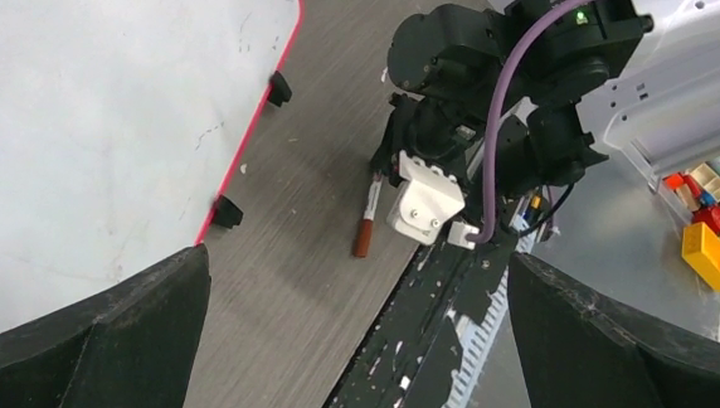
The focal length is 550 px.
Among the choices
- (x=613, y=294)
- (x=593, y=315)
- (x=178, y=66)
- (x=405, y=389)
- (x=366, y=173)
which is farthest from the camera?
(x=613, y=294)

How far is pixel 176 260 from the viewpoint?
12.8 cm

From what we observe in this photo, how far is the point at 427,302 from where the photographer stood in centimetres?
57.4

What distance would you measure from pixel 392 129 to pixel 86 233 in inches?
11.49

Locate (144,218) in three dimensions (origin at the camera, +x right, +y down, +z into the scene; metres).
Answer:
(-0.150, 0.010, 0.379)

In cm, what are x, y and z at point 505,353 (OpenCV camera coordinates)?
(16.2, 16.5, 60.6)

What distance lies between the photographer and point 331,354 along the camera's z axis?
19.64 inches

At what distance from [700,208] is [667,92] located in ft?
1.723

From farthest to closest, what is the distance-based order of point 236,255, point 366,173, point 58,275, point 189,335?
point 366,173
point 236,255
point 58,275
point 189,335

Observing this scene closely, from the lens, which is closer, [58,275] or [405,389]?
[58,275]

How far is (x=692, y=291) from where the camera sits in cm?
85.3

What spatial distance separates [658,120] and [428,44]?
282mm

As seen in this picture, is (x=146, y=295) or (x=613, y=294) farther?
(x=613, y=294)

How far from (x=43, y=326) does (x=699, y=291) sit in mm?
986

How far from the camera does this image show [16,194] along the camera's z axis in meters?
0.284

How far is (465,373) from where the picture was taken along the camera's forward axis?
1.863 feet

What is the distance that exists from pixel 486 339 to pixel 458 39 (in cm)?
35.5

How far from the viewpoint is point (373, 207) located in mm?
567

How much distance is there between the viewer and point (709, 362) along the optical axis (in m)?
0.071

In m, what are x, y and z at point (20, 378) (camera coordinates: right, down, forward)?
(-0.042, 0.022, 0.068)

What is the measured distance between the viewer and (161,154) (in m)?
0.387

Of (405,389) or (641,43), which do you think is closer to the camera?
(641,43)

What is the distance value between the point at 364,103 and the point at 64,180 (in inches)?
14.56
